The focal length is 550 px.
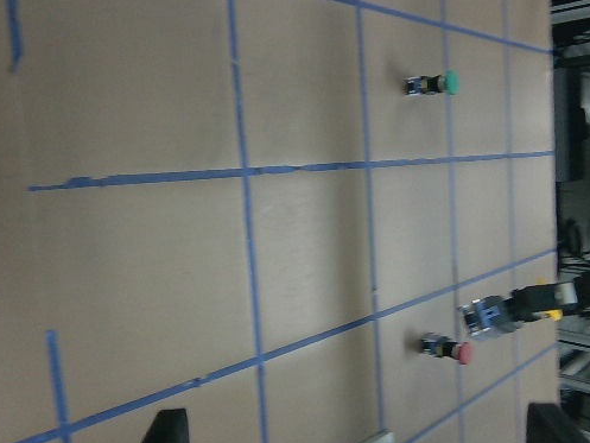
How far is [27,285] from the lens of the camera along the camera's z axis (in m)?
0.517

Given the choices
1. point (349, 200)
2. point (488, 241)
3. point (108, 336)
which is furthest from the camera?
point (488, 241)

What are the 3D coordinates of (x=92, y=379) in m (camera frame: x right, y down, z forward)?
(-0.205, 0.160, 0.564)

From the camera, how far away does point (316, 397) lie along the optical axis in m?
0.794

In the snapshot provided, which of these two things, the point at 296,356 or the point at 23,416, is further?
the point at 296,356

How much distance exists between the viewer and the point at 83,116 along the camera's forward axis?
0.544 meters

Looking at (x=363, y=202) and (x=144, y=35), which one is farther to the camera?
(x=363, y=202)

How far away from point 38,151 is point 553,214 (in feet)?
3.944

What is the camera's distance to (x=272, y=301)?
0.723 meters

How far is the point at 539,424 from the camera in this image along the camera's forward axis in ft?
0.440

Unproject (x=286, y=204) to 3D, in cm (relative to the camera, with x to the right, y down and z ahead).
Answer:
(-1.1, -2.2, 73.3)

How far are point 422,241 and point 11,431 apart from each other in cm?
67.2

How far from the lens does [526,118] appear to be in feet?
3.980

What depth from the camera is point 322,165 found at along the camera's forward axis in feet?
2.543

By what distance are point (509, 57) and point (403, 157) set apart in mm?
437

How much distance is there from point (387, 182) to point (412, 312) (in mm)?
237

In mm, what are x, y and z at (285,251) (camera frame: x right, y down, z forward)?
(-13, 40, 735)

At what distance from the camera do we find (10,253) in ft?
1.658

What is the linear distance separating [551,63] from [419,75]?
55.5 cm

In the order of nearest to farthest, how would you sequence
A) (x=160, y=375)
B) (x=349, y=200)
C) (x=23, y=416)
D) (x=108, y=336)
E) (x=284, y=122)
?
1. (x=23, y=416)
2. (x=108, y=336)
3. (x=160, y=375)
4. (x=284, y=122)
5. (x=349, y=200)

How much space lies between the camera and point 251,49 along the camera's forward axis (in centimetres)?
67.8

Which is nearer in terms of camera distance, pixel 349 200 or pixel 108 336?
pixel 108 336

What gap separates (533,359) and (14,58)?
48.26 inches
